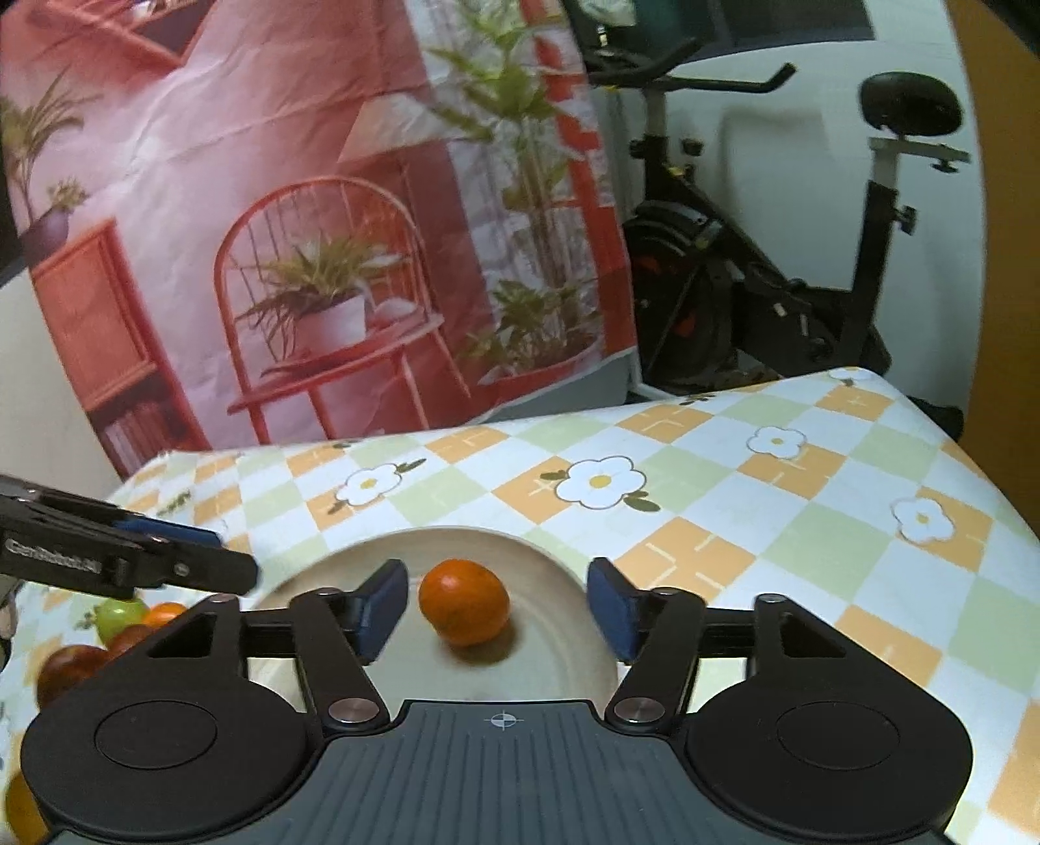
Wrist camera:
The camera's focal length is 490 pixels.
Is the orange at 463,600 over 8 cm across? no
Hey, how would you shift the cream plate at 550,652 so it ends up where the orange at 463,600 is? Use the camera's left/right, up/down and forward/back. left: 3.6 cm, up: 2.2 cm, forward: 0.5 cm
